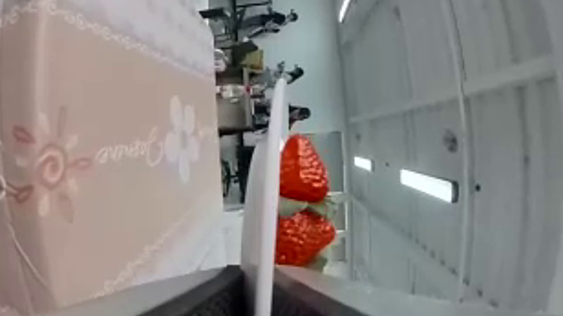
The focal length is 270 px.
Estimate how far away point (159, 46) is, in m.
0.485
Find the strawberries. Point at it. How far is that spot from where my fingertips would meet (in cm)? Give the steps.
Where the fingertips would meet: pixel (270, 260), depth: about 11.0 cm
Strawberries: pixel (297, 170), depth: about 13.6 cm
Ahead = object depth - fingertip depth = 13.6 - 11.0 = 2.6 cm
Right of the fingertips: about 1.5 cm
Down from the fingertips: about -3.5 cm
Total distance = sqrt(ahead^2 + right^2 + down^2) = sqrt(2.6^2 + 1.5^2 + (-3.5)^2) = 4.6 cm
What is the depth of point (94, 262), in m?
0.268
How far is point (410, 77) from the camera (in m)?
3.371
